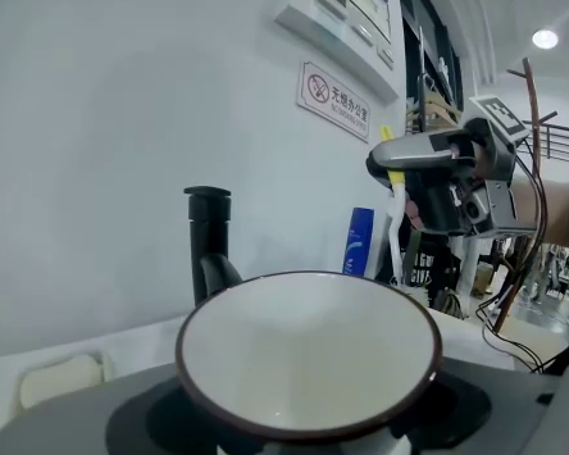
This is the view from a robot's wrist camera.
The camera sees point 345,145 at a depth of forty-five centimetres.
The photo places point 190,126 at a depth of twenty-six centimetres.
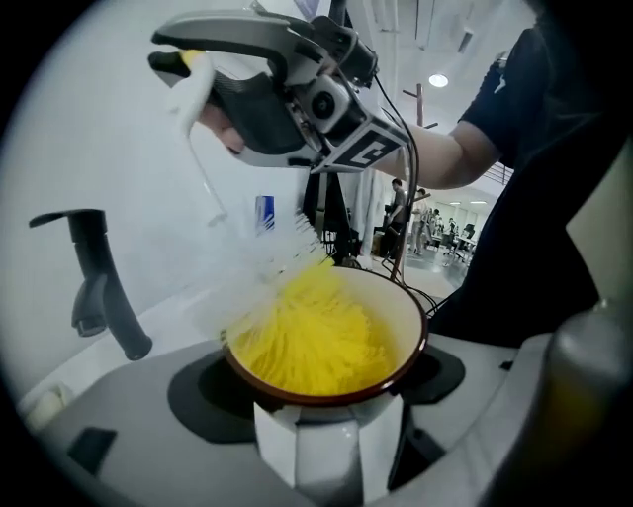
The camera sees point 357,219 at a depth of one hundred three centimetres.
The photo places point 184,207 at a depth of twenty-two centimetres.
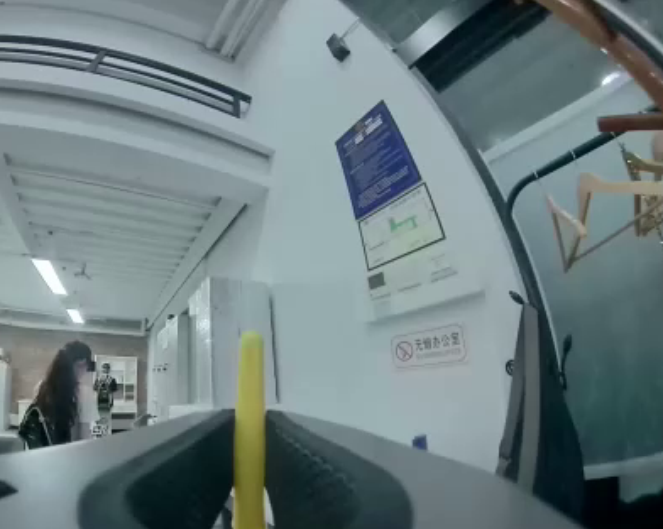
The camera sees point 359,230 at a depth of one hundred four centimetres.
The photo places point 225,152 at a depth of one hundred fifty-five centimetres.
